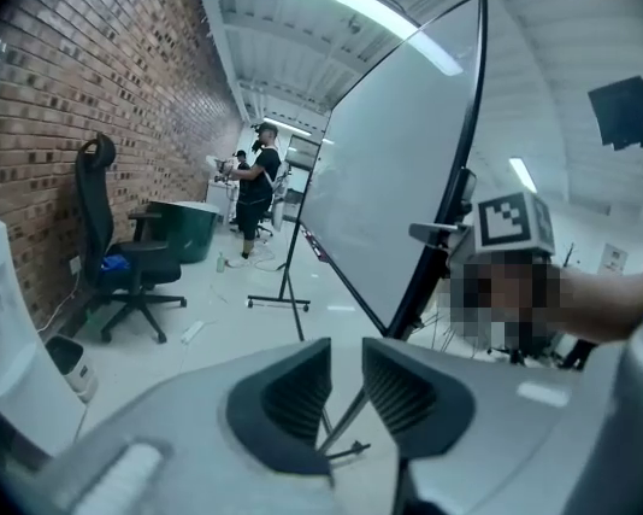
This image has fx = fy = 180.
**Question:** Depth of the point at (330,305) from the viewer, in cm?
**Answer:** 174.6cm or so.

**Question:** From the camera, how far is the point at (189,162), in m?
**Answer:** The depth is 1.788m.

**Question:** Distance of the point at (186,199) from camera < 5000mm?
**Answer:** Yes

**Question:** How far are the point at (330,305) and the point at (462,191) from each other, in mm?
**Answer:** I'd say 1644mm.

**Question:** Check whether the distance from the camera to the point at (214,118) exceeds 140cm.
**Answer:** Yes

